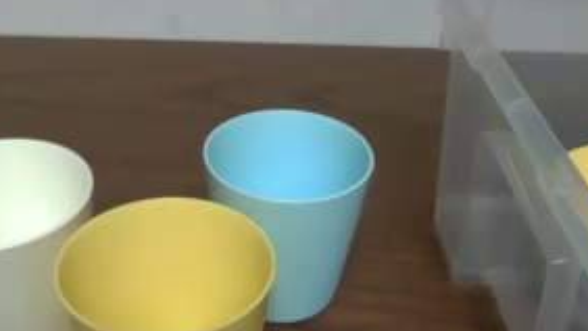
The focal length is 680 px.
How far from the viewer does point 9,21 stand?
58.8 centimetres

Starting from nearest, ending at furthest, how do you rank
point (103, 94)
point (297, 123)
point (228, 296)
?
point (228, 296) → point (297, 123) → point (103, 94)

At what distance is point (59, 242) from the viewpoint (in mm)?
254

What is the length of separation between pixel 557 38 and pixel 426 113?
170 mm

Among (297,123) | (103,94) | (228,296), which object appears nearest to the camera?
(228,296)

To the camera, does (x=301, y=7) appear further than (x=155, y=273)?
Yes

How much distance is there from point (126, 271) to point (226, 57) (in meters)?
0.342

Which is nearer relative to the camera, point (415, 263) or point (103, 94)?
point (415, 263)

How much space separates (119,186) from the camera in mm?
420

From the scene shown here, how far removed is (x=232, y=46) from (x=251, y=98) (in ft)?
0.310

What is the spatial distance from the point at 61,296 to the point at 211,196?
0.088 metres

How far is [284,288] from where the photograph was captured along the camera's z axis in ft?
1.021

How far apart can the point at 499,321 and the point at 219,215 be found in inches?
6.46

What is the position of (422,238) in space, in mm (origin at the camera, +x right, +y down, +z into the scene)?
(74, 43, 394)

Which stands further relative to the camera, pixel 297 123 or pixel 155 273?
pixel 297 123

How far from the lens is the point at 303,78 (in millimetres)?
556

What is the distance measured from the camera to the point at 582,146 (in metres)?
0.394

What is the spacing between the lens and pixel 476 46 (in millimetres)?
284

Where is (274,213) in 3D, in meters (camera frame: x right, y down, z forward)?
(-0.008, 0.020, 0.278)

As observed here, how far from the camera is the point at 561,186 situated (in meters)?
0.203

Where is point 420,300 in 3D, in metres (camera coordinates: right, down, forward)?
(0.065, 0.070, 0.350)

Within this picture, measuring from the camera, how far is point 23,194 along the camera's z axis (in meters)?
0.306

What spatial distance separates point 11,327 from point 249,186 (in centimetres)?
12.8
